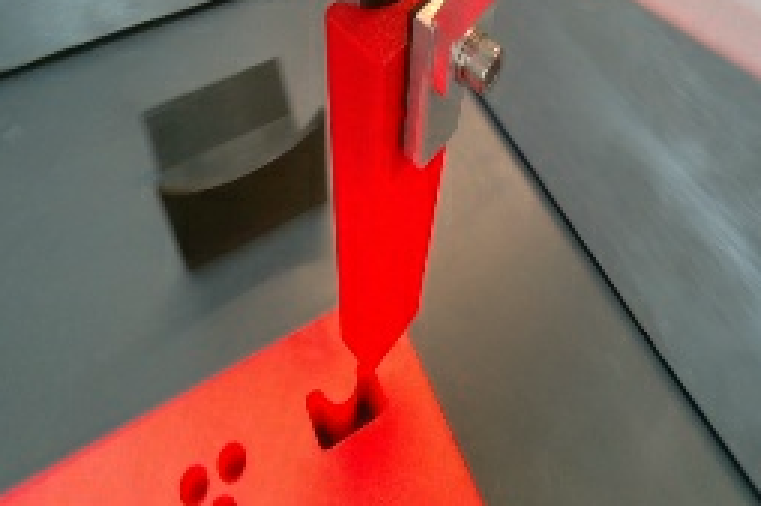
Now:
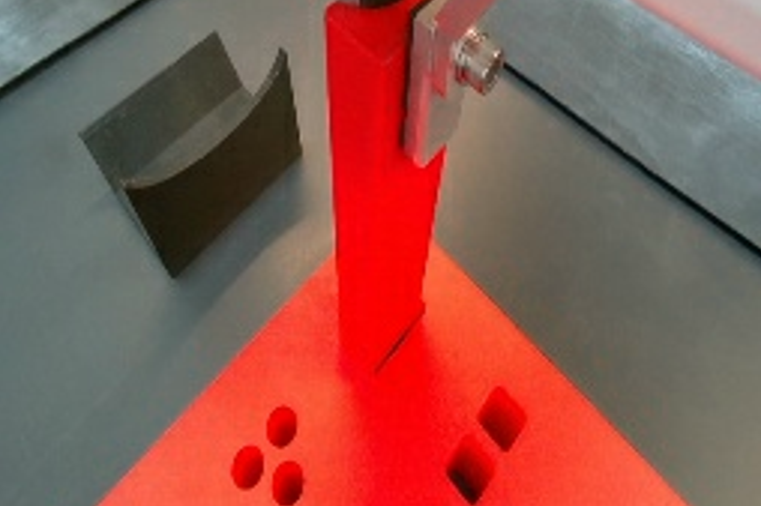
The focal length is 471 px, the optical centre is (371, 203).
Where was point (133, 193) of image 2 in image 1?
[164, 194]
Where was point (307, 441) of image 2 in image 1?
[248, 486]
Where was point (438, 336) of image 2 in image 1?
[390, 441]
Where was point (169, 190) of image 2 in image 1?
[195, 200]
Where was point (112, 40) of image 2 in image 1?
[193, 26]
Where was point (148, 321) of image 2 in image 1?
[157, 302]
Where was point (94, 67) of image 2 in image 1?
[172, 46]
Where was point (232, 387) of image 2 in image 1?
[199, 406]
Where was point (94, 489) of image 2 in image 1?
[77, 433]
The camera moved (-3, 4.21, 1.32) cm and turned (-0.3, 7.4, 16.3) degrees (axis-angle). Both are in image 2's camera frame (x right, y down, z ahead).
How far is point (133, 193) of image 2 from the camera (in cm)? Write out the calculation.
Match in image 1: (164, 194)
Lens distortion: small
With the camera's turn undone = (164, 194) rotated by (0.3, -7.4, -16.3) degrees = (93, 262)
Shift in y = 262 - 193 = 69 px
Pixels from centre = 262 - 203 = 59 px
Depth = (focal length * move down - pixels from centre * move ahead) / shift = (471 * 4.21 - 59 * 1.32) / 69 = (1982.91 - 77.88) / 69 = 1905.03 / 69 = 27.6 cm
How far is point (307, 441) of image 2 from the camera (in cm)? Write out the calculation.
Match in image 1: (248, 486)
Lens distortion: small, but non-square pixels can throw off triangulation
Depth by eye ~ 22.0 cm
